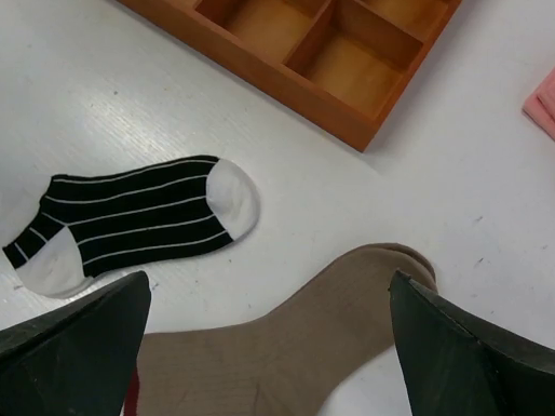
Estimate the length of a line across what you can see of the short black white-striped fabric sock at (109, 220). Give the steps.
Actual size: about 19.9 cm
Opposite edges: (6, 253), (248, 177)
Apparent size = sqrt((248 - 6)^2 + (253 - 177)^2) = 254 px
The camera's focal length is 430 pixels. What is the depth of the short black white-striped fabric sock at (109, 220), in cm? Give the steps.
Depth = focal length * actual size / apparent size = 430 * 19.9 / 254 = 33.7 cm
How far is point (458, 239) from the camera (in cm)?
36.2
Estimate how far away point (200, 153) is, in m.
0.36
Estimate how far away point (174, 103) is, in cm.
36.7
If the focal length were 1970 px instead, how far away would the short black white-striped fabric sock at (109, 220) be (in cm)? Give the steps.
Depth = focal length * actual size / apparent size = 1970 * 19.9 / 254 = 154.3 cm
